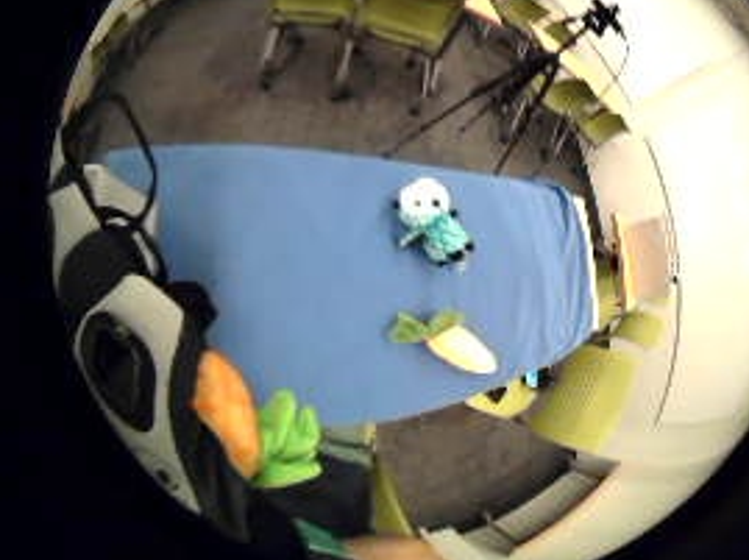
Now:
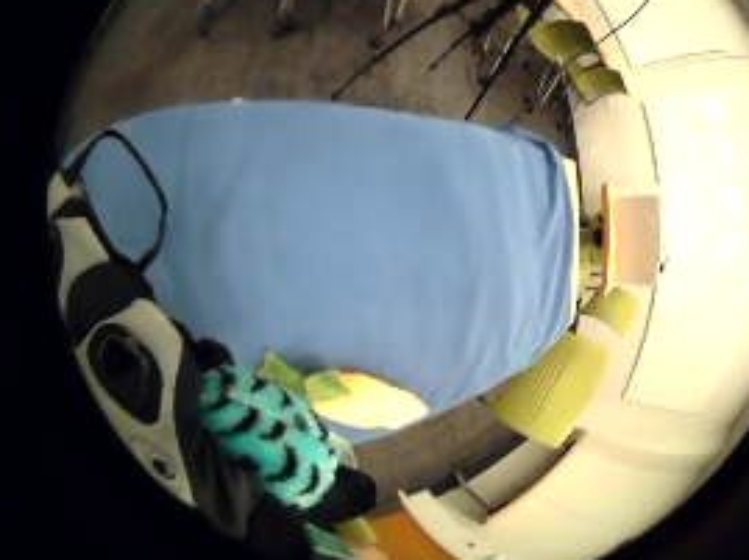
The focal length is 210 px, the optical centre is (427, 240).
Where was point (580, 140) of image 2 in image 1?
[594, 181]
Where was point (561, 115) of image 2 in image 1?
[574, 161]
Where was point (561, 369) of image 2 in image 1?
[592, 382]
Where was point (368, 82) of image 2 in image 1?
[413, 145]
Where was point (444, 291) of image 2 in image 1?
[501, 282]
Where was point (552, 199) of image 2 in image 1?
[567, 228]
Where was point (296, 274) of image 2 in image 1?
[423, 261]
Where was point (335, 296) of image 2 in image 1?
[443, 277]
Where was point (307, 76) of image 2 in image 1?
[363, 137]
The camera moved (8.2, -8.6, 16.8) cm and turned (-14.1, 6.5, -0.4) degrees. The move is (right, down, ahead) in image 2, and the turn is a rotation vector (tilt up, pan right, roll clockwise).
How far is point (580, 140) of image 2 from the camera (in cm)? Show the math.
In image 1: (594, 181)
Lens distortion: too large to triangulate
Depth by eye ≈ 183.8 cm
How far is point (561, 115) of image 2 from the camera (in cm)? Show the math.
In image 1: (574, 161)
Lens distortion: too large to triangulate
Depth by eye ≈ 179.2 cm
